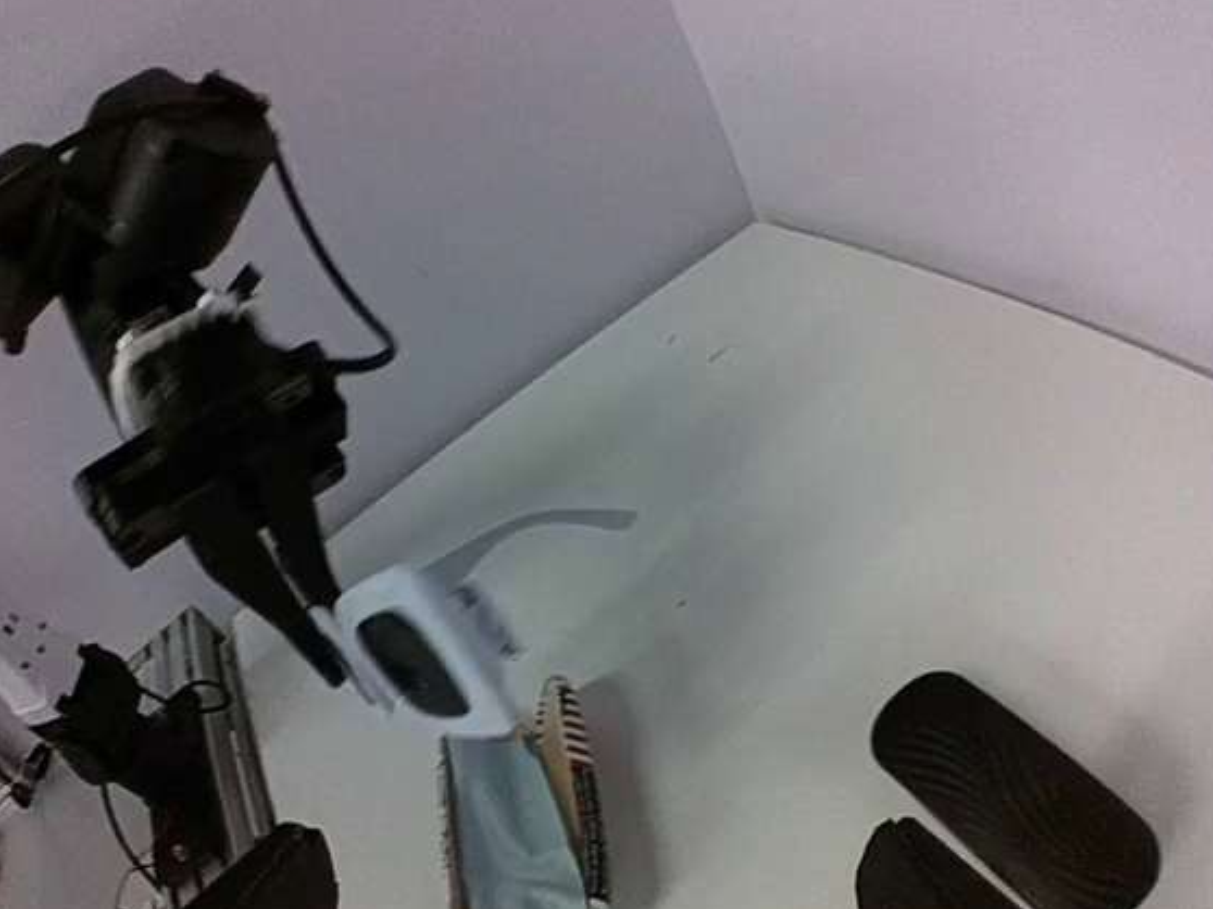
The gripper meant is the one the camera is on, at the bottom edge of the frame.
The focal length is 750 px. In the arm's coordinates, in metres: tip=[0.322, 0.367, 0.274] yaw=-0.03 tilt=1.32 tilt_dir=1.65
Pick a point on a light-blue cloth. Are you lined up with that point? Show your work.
Light-blue cloth: pixel (501, 836)
Spot straight below the gripper: below the picture
Offset right in the picture ≈ -0.170 m
Offset up in the picture ≈ 0.121 m
Picture right, in the arm's axes = (cos(yaw), sin(yaw)) = (cos(-0.03), sin(-0.03)) = (1.000, -0.030)
Picture up, in the arm's axes = (-sin(yaw), cos(yaw)) = (0.030, 1.000)
Move = offset right · picture right + offset up · picture up = -0.170 · (1.000, -0.030) + 0.121 · (0.030, 1.000) = (-0.166, 0.126) m
Target = tip + move = (0.322, 0.367) + (-0.166, 0.126) = (0.156, 0.493) m
Distance to move = √((-0.166)² + 0.126²) = 0.208 m
Lined up (within 0.02 m)? 0.208 ≥ 0.02, so no
